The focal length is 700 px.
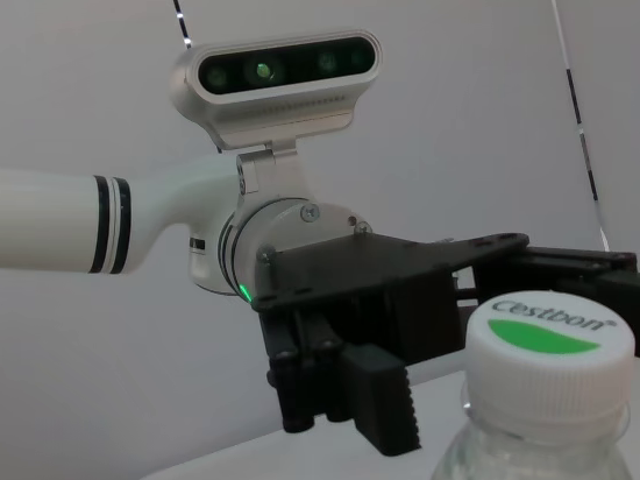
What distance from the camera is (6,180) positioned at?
37.1 centimetres

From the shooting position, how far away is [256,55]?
289mm

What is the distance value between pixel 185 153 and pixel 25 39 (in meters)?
0.182

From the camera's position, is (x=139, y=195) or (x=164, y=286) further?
(x=164, y=286)

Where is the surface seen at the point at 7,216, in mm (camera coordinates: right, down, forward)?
(-157, -12, 363)

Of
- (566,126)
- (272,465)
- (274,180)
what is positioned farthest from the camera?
(566,126)

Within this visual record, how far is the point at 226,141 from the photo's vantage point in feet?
1.037

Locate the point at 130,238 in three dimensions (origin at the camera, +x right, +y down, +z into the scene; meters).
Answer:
(-0.100, -0.001, 0.379)

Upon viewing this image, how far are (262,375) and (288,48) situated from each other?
529 millimetres

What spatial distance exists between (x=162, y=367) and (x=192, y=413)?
0.196 ft

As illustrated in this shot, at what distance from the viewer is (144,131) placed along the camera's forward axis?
0.726m

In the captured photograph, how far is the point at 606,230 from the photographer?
0.817 metres

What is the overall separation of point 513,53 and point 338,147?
226 millimetres

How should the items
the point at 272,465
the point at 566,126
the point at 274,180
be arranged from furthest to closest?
the point at 566,126
the point at 272,465
the point at 274,180

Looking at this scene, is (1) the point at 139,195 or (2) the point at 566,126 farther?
(2) the point at 566,126

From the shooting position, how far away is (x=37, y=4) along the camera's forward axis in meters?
0.696

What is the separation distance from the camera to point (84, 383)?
732 millimetres

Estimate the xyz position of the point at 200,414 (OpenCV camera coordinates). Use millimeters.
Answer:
(-128, 187, 759)

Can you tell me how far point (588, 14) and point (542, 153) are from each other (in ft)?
0.503

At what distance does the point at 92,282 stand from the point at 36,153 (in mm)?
138

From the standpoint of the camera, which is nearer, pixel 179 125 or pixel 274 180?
pixel 274 180

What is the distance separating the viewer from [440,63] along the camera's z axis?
772 millimetres

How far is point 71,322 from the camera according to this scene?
2.372ft
